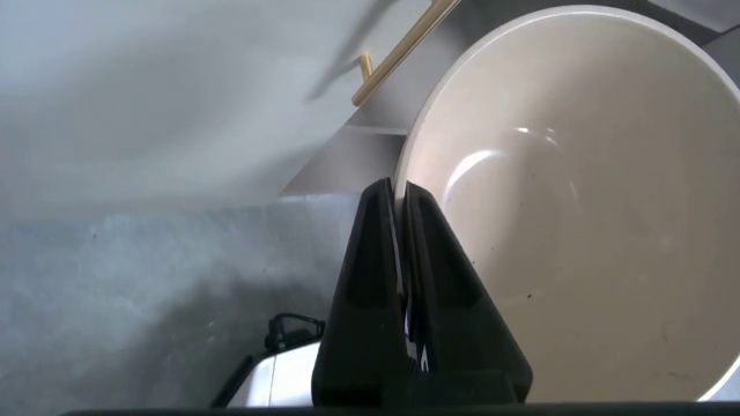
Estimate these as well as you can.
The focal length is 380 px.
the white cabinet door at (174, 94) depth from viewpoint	30 centimetres.
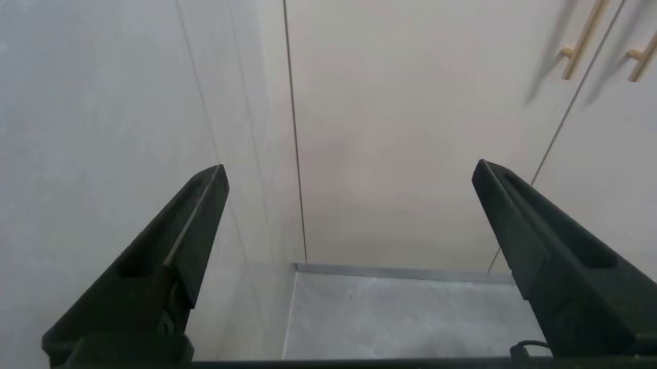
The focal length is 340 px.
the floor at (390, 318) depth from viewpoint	75 centimetres.
